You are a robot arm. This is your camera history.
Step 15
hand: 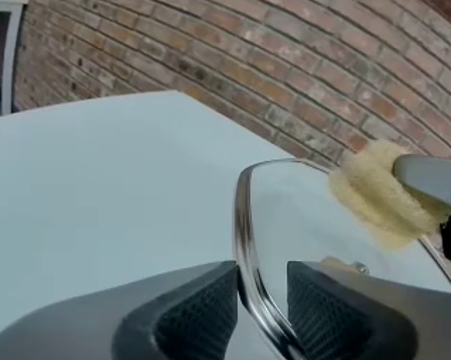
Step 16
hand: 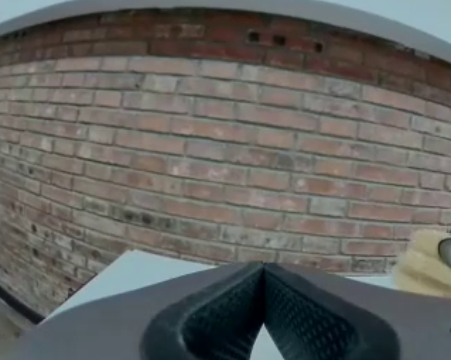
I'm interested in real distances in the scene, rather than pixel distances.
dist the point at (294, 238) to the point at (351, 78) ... 49.9 cm
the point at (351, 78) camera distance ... 50.4 cm
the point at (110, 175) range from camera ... 65.7 cm
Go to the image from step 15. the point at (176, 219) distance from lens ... 20.7 cm
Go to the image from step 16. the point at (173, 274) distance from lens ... 47.1 cm
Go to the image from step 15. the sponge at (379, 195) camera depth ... 14.5 cm
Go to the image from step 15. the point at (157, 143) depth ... 29.2 cm
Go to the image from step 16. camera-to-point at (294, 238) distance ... 59.2 cm
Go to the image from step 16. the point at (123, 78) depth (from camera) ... 61.1 cm
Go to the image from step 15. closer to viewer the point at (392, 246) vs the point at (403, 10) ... the point at (392, 246)
